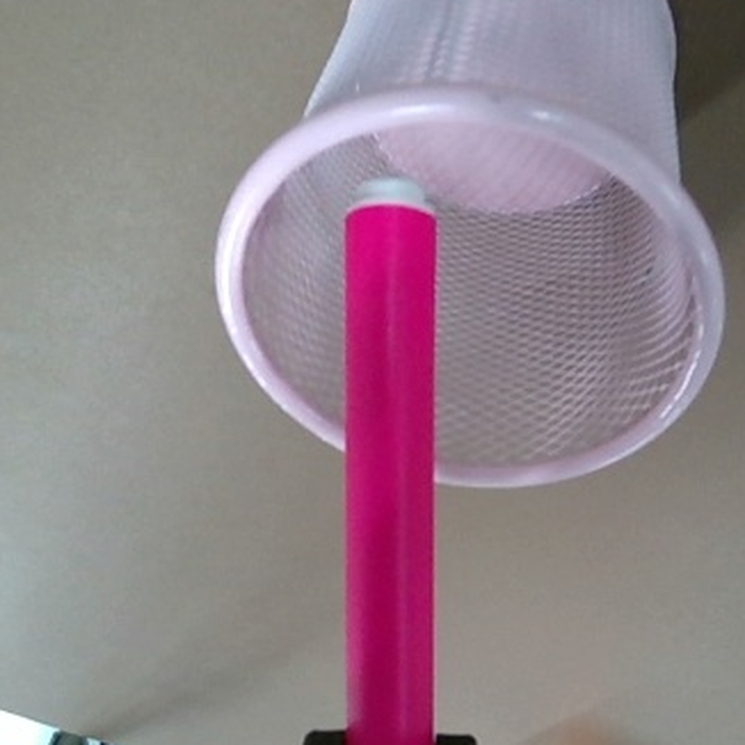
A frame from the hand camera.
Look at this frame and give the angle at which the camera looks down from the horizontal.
~42 degrees
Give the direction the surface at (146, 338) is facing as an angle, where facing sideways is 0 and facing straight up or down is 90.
~90 degrees
